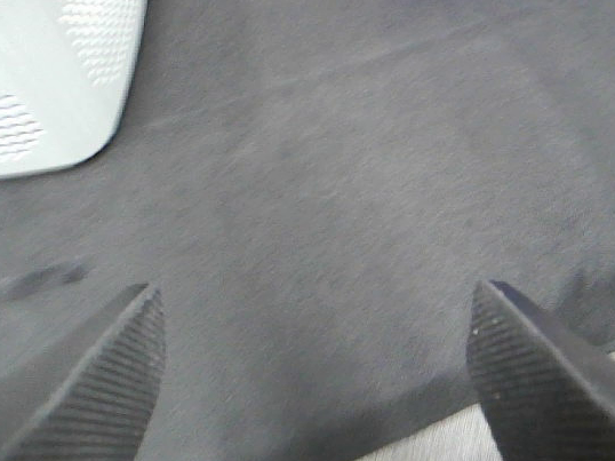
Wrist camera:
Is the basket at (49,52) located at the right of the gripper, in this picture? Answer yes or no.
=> No.
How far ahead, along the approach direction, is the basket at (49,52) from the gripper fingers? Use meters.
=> 0.268 meters.
